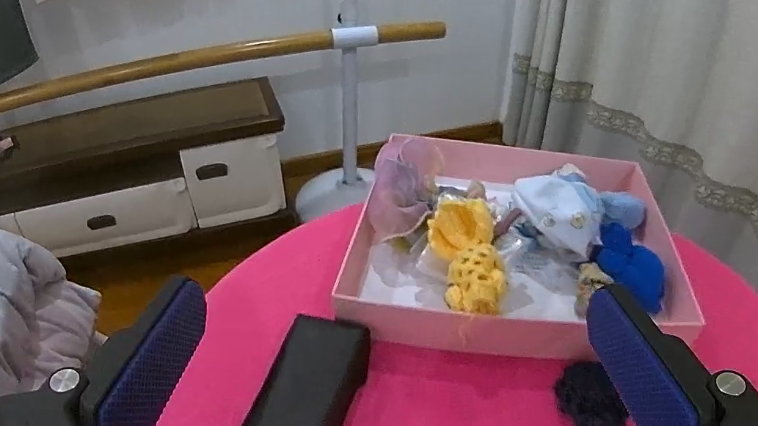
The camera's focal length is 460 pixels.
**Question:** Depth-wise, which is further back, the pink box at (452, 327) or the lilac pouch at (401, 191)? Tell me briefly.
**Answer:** The lilac pouch is more distant.

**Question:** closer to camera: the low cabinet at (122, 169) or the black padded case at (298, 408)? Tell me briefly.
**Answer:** the black padded case

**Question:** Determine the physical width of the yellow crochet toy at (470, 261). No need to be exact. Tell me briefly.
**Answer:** 4 cm, roughly.

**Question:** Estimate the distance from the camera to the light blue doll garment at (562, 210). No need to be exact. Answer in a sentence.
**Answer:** The light blue doll garment at (562, 210) sits about 36 cm away.

